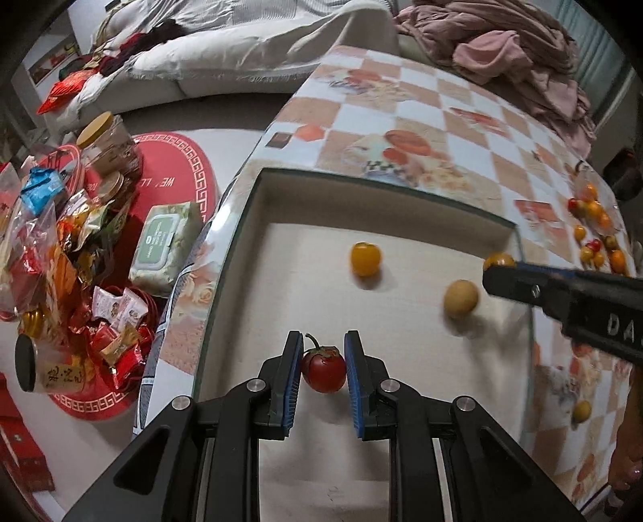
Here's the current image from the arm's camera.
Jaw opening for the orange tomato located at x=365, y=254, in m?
Best guess: 0.020 meters.
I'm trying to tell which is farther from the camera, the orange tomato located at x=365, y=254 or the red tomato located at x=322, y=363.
Probably the orange tomato.
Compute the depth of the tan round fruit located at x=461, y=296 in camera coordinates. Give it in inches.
I'd say 5.6 inches.
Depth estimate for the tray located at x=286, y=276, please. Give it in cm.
That's 16.6 centimeters.
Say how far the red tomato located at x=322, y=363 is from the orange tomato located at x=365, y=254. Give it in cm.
Straight line: 7.5 centimeters.
